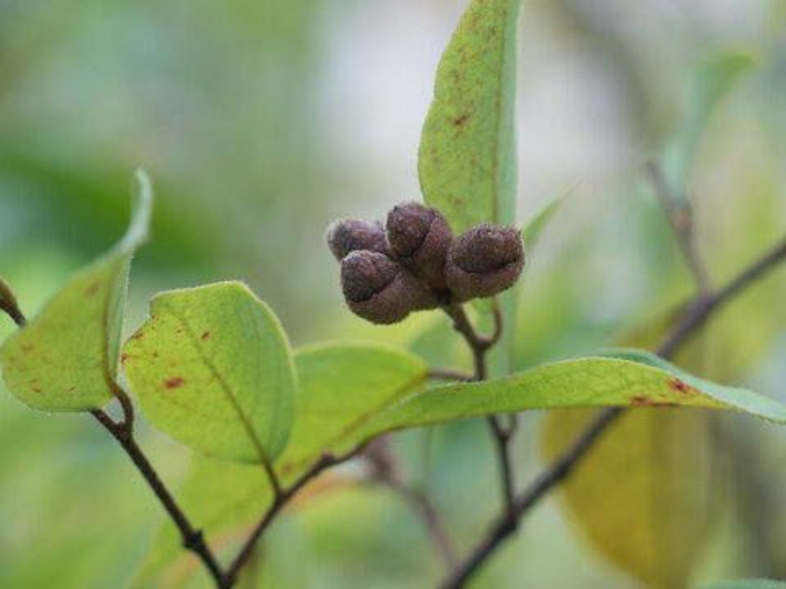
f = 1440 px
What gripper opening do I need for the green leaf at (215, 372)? Just about 1.4 centimeters.
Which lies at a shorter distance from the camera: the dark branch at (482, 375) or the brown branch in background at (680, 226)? I'd say the dark branch.
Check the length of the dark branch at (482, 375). I'd guess 2.1 centimeters.
